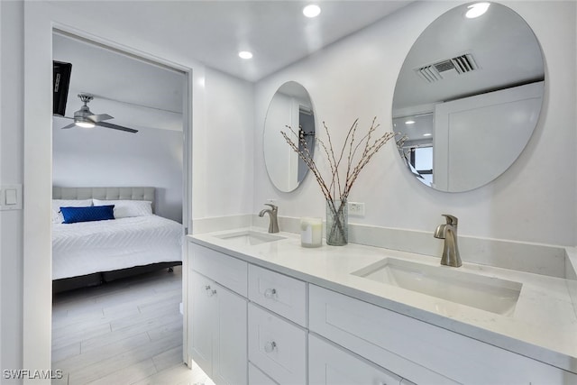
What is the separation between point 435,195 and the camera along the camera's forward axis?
129cm

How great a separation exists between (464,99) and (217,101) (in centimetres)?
164

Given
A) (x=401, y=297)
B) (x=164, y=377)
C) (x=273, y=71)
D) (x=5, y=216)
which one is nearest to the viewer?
(x=401, y=297)

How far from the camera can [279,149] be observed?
2074 millimetres

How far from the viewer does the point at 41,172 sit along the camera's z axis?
4.38ft

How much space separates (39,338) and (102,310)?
1.54 metres

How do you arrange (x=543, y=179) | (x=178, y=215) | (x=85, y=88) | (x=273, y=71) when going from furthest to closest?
(x=178, y=215), (x=85, y=88), (x=273, y=71), (x=543, y=179)

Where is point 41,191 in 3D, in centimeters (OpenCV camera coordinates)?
(-126, 0, 133)

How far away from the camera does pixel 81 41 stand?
1.53 metres

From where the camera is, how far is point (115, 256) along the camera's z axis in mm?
3195

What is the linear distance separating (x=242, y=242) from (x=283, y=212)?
39 centimetres

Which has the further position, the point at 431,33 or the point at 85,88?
the point at 85,88

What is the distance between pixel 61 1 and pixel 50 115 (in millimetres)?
581

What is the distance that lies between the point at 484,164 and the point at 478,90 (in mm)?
332

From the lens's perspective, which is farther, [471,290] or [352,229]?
[352,229]

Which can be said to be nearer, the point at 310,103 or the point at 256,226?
the point at 310,103

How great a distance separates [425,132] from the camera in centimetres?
133

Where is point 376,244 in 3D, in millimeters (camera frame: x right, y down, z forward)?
(494, 294, 1467)

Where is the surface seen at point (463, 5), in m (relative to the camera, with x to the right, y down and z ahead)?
(0.79, -0.85, 1.18)

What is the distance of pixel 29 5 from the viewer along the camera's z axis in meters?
1.29

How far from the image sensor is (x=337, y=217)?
151 centimetres

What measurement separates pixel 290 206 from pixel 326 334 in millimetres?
1095

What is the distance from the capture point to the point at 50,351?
1345mm
